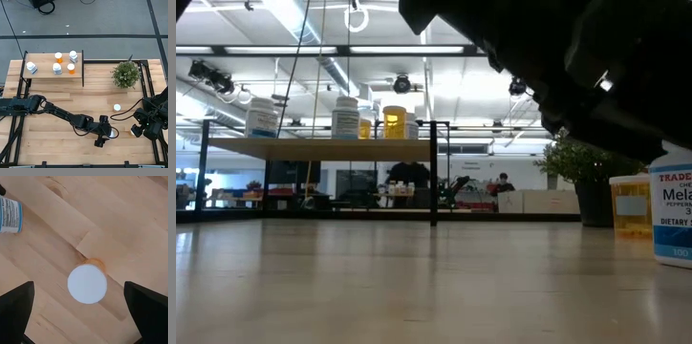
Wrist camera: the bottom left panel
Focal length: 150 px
Prompt: you're the gripper. is the white cap at [87, 283] less than 20 cm from your fingertips?
A) No
B) Yes
Response: B

